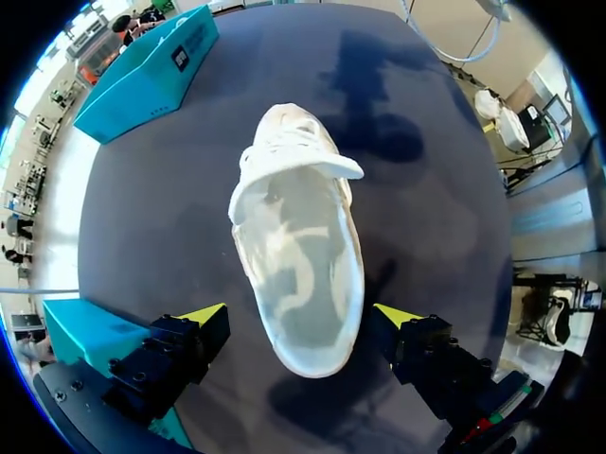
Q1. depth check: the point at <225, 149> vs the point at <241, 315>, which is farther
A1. Between the point at <225, 149> and the point at <241, 315>, the object deeper in the scene is the point at <225, 149>.

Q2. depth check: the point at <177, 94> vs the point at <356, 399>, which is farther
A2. Between the point at <177, 94> and the point at <356, 399>, the object deeper in the scene is the point at <177, 94>.

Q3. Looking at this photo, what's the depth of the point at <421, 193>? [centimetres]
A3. Measured from the camera, the point at <421, 193> is 24.0 centimetres away.

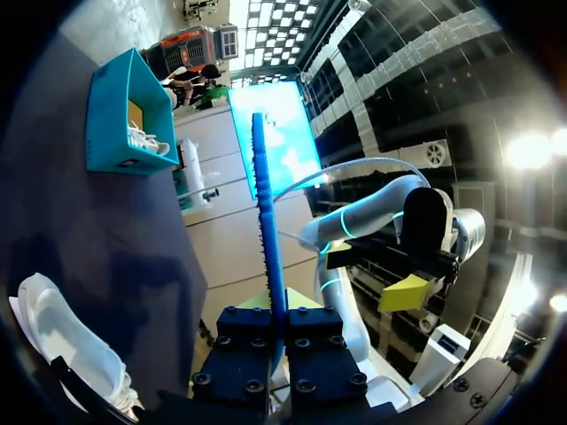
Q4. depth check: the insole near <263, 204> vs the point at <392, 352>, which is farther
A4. Between the insole near <263, 204> and the point at <392, 352>, the object deeper in the scene is the point at <392, 352>.

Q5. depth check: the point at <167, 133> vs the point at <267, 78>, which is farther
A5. Between the point at <167, 133> and the point at <267, 78>, the object deeper in the scene is the point at <267, 78>.

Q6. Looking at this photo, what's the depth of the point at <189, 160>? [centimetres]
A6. Measured from the camera, the point at <189, 160> is 167.7 centimetres away.

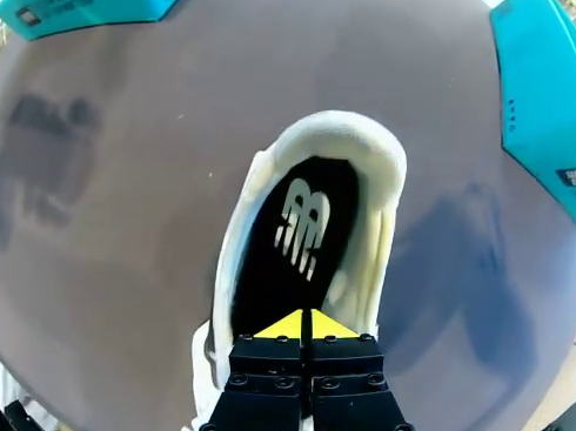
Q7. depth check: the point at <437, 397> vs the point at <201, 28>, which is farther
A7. Between the point at <437, 397> and the point at <201, 28>, the object deeper in the scene is the point at <437, 397>.

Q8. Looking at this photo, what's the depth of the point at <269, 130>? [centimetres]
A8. Measured from the camera, the point at <269, 130> is 18.5 centimetres away.

